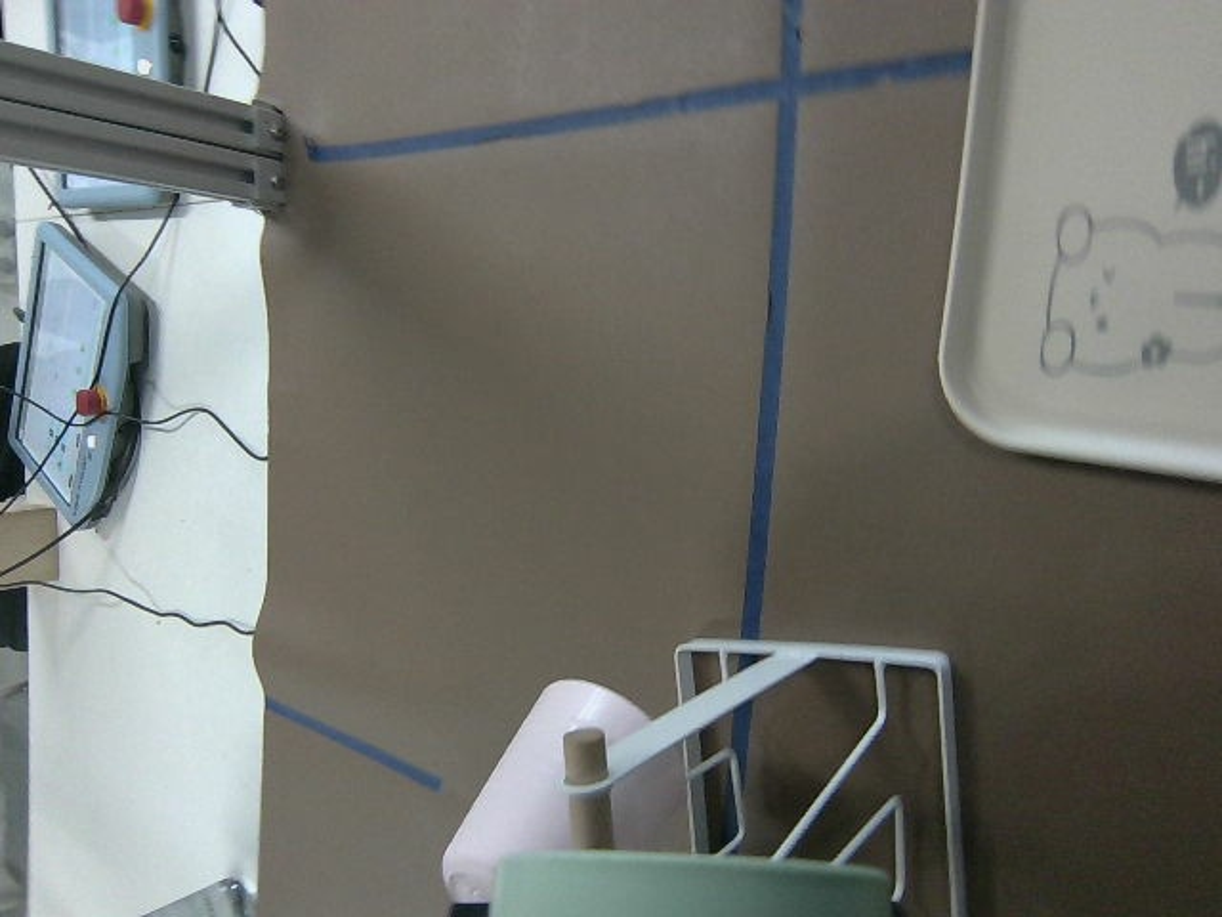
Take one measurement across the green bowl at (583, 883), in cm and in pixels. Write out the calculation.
Actual span: about 6.0 cm
Edges: (497, 883), (890, 883)
Span in pixels = 890 - 497 = 393 px
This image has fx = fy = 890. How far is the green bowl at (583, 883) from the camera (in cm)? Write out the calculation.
Depth = focal length * actual span / span in pixels = 890 * 6.0 / 393 = 13.6 cm
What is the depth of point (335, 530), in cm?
62.4
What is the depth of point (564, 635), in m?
0.509
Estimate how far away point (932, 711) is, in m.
0.389
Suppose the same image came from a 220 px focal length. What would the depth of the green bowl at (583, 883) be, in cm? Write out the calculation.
Depth = focal length * actual span / span in pixels = 220 * 6.0 / 393 = 3.4 cm
